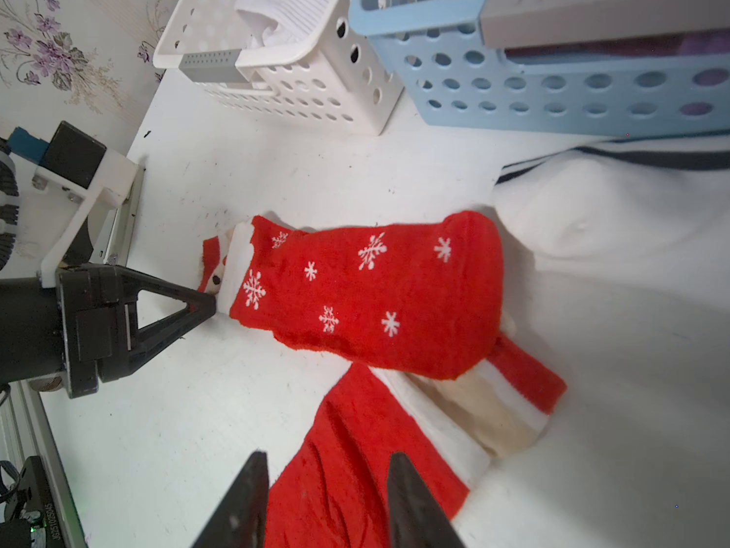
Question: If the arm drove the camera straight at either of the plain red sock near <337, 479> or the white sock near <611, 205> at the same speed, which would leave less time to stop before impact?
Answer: the white sock

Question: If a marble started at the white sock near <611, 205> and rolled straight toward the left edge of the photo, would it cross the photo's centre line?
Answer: yes

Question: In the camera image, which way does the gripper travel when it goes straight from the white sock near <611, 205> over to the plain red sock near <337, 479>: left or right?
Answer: left

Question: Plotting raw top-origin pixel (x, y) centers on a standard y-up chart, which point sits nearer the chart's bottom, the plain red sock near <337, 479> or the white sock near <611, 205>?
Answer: the white sock

